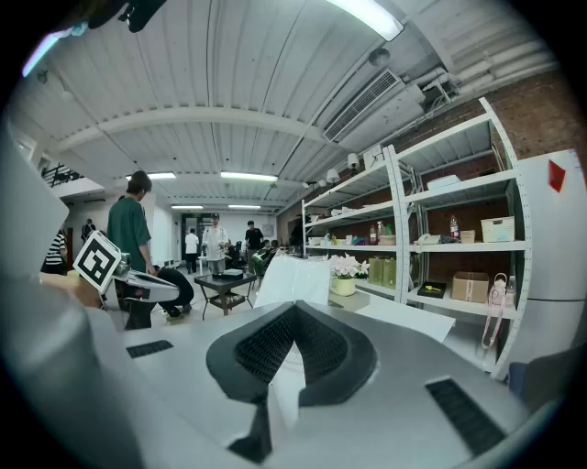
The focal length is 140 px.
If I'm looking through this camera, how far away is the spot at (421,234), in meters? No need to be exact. 1.3
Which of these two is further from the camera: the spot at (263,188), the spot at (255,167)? spot at (263,188)
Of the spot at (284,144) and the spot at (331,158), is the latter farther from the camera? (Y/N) Y.
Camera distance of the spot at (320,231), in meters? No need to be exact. 3.1
